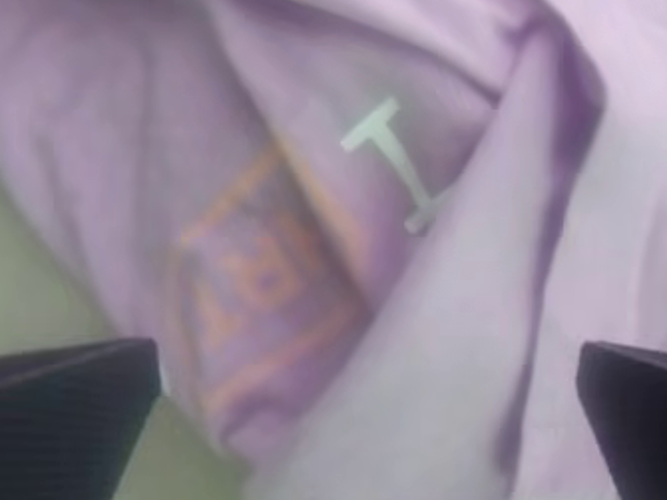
(1) how far apart the point at column 172, row 24 and the point at column 399, row 86
Use cm. Digits only.
Solution: 7.9
(2) Find the depth of the point at column 562, row 423. Use cm. Digits only.
Solution: 13.3
(3) Distance from camera: which is greater, the point at column 259, row 359 or the point at column 399, row 86?
Solution: point at column 259, row 359
(4) How far away does the point at column 172, row 24 sit from the point where this was shot? Use cm. Digits only.
Solution: 18.1
(5) what's the real distance the point at column 259, row 359 to the point at column 562, row 423
Use cm. Digits only.
Solution: 7.0
